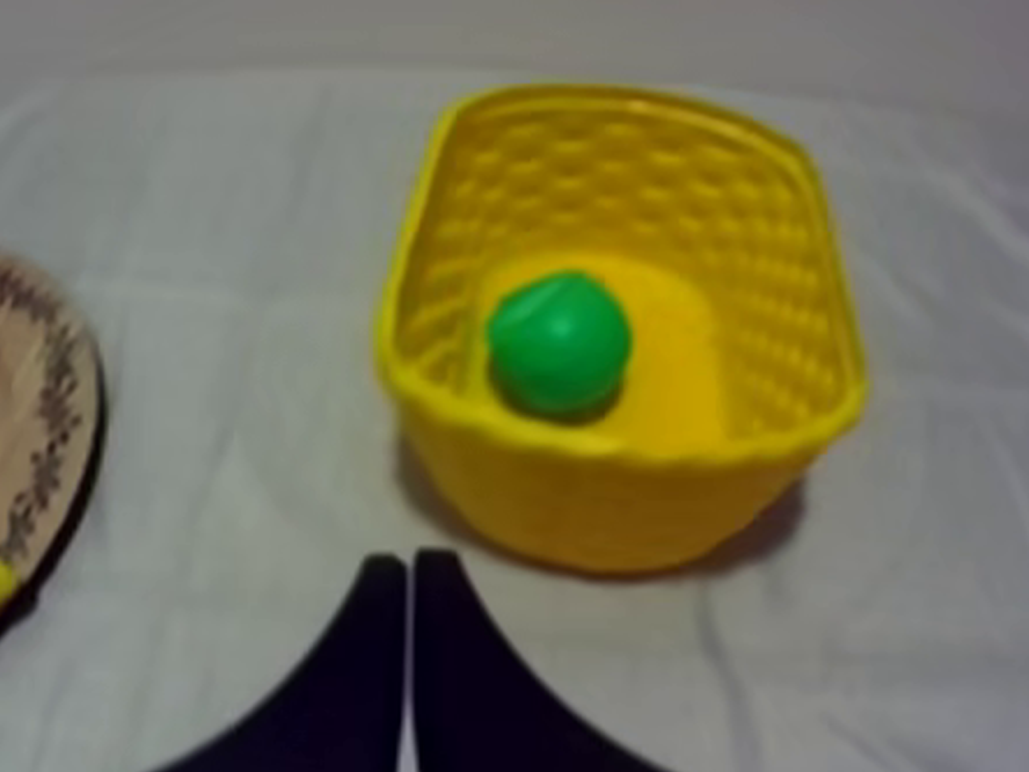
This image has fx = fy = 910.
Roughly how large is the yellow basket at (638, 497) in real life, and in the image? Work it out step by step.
True size ~ 17.9 cm
Edge pixels: (387, 274), (866, 393)
Apparent size = sqrt((866 - 387)**2 + (393 - 274)**2) = 494 px
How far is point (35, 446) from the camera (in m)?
0.389
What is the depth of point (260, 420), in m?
0.414
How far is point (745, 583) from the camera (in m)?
0.362
